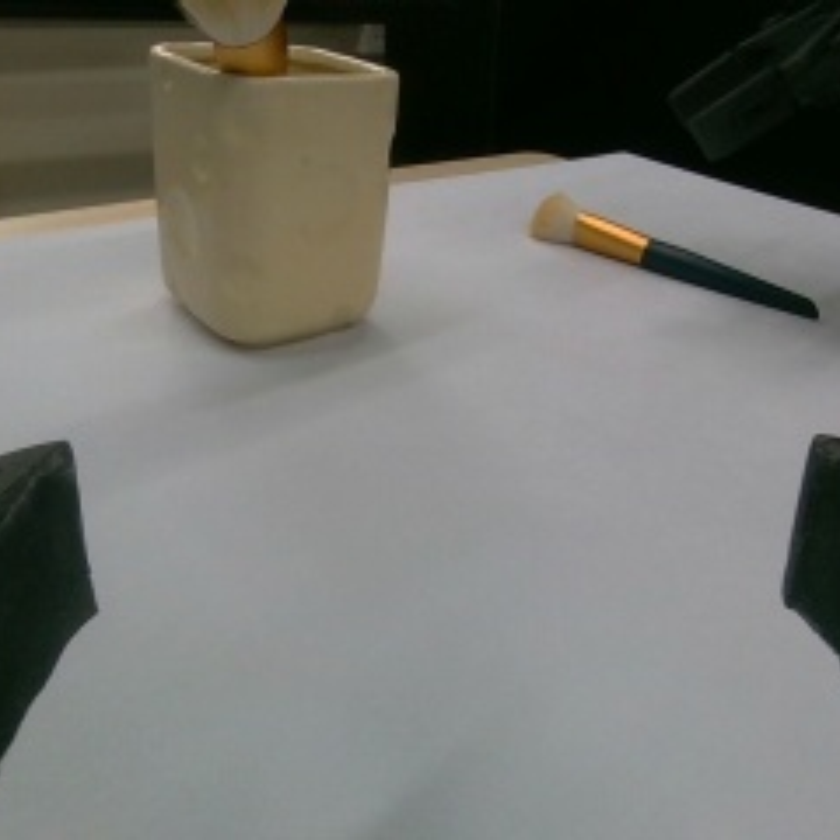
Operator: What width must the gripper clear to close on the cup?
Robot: ~9.7 centimeters
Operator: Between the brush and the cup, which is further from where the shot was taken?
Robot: the brush
